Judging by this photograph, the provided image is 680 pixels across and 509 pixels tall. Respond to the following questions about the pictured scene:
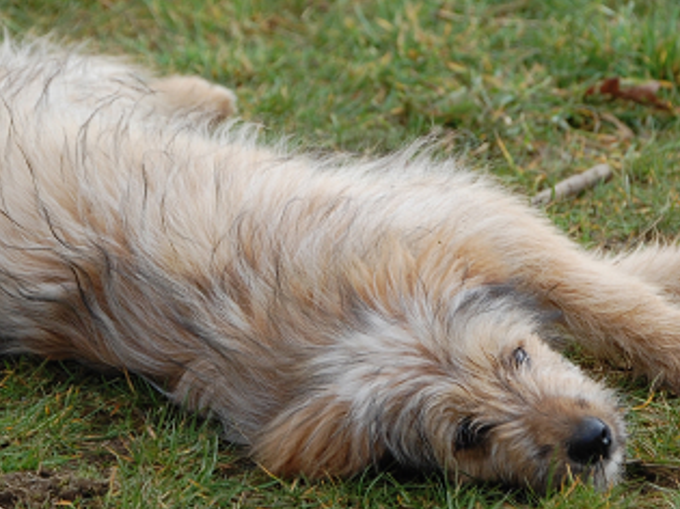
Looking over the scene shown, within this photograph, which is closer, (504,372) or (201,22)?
(504,372)

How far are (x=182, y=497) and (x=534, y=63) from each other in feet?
9.95

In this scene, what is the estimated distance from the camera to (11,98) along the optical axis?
5.05 meters

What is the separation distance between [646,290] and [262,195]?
53.4 inches

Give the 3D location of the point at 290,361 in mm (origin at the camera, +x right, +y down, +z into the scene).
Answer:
(-155, 334, 3872)

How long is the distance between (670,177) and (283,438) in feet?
7.37

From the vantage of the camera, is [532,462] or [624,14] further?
[624,14]

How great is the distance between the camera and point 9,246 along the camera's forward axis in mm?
4372

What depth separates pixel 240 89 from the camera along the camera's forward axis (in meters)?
5.98

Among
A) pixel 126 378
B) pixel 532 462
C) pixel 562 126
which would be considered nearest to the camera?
pixel 532 462

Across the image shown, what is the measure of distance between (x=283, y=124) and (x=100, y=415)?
196cm

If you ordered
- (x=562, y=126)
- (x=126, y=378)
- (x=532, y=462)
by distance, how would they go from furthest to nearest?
(x=562, y=126) → (x=126, y=378) → (x=532, y=462)

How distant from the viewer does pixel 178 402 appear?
410 centimetres

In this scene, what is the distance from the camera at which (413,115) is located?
222 inches

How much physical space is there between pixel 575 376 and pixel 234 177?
1.44 m

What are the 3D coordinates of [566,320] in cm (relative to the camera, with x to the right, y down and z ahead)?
(75, 22, 412)

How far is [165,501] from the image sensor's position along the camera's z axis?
3.74m

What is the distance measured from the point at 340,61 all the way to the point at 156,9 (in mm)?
1152

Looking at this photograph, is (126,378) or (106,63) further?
(106,63)

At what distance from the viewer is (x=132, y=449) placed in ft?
13.0

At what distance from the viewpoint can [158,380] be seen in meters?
4.19

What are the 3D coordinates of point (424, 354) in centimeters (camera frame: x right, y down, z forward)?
(25, 30, 372)

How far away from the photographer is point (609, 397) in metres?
3.78
